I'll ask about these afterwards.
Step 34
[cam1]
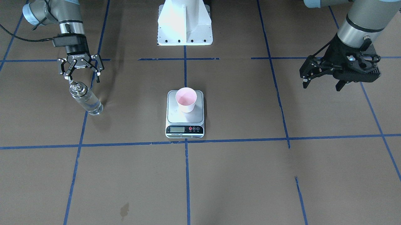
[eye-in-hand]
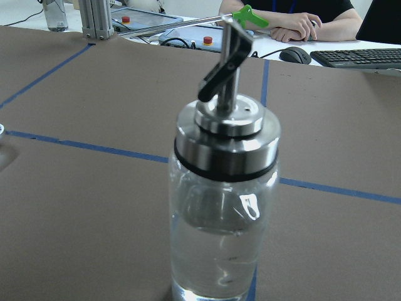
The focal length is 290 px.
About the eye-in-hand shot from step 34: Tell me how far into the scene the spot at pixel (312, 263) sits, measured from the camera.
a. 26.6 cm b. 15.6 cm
a.
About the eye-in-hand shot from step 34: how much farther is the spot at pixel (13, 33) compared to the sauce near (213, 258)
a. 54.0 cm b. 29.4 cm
a.
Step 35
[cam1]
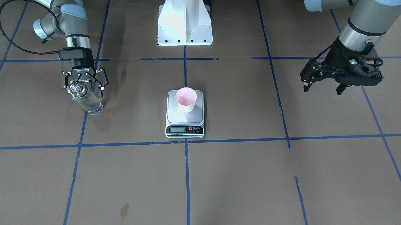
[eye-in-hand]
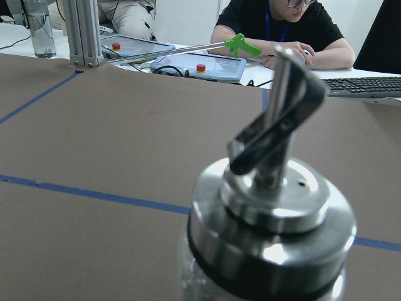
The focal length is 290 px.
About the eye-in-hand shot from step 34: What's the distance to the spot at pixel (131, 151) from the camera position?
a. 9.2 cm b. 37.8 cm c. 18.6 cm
b.
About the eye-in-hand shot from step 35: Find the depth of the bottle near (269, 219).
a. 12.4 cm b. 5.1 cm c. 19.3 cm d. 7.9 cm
d.
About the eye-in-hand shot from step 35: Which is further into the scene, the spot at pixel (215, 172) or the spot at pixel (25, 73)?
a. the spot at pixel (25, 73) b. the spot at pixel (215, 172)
a.
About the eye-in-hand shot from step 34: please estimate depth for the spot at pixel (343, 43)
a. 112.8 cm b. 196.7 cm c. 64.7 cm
a.
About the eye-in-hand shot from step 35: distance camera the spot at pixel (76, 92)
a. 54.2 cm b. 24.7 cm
a.
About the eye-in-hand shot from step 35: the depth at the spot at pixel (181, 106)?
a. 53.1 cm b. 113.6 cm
a.
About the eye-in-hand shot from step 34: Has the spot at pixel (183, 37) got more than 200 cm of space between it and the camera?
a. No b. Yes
a.
